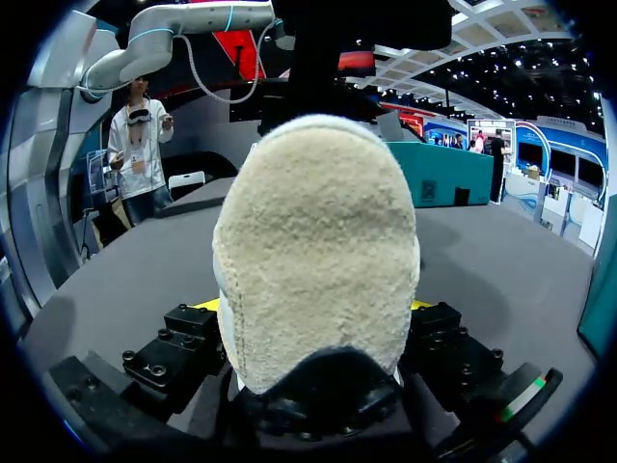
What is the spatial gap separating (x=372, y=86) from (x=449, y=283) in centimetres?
686.7

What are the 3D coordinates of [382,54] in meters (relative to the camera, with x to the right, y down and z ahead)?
(2.040, -4.779, 4.067)

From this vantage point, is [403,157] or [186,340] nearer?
[186,340]

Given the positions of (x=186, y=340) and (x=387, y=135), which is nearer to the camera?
(x=186, y=340)

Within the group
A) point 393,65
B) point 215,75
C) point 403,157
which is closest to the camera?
point 403,157

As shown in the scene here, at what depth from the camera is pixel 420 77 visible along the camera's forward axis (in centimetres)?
453.1

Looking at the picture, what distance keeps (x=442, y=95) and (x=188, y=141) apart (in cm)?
737.9

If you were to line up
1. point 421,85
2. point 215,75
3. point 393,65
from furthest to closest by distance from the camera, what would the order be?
1. point 421,85
2. point 393,65
3. point 215,75

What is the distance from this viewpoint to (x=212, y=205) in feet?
1.499

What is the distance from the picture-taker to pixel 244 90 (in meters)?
2.138

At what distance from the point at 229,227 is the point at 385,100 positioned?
696.2 centimetres

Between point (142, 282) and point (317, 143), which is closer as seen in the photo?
point (317, 143)

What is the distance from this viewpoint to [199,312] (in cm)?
7.6

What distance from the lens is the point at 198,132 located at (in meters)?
2.226

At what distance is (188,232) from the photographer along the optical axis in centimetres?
30.1

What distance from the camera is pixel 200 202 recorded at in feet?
1.633

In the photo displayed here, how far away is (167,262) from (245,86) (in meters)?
2.728

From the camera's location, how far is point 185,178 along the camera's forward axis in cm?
188.6

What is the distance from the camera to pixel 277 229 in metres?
0.051

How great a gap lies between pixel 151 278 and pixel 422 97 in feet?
25.202

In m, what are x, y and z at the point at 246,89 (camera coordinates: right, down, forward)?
(-0.829, -1.725, 2.140)

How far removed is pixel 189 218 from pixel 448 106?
8.082 metres

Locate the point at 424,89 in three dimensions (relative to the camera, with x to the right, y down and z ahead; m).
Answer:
(3.781, -4.421, 4.911)
